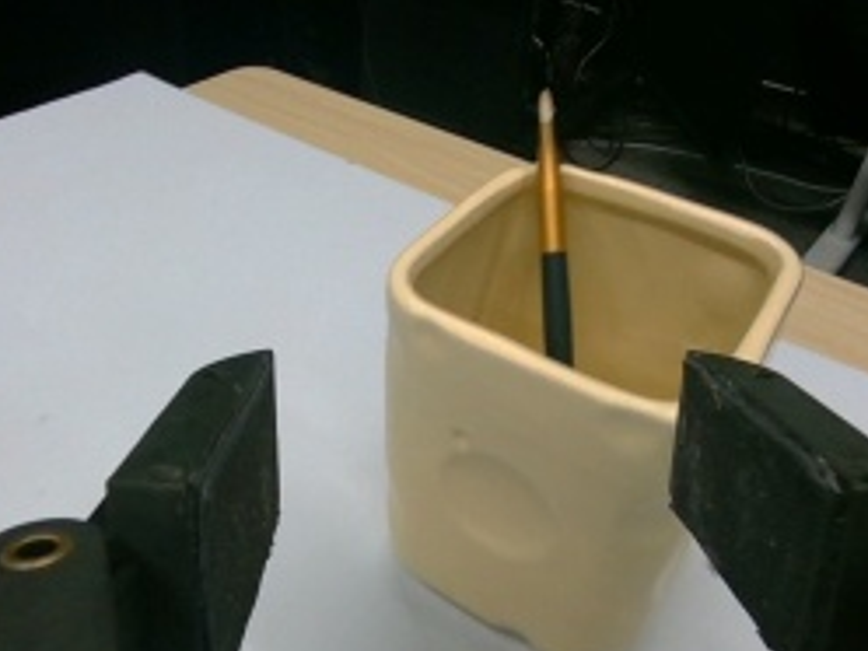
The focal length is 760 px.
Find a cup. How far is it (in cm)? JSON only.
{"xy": [530, 439], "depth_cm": 16.2}
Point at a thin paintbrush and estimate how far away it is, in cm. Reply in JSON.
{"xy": [551, 166], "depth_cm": 21.2}
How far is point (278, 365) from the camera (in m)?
0.31
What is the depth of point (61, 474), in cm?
26.8
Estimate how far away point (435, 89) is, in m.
1.59
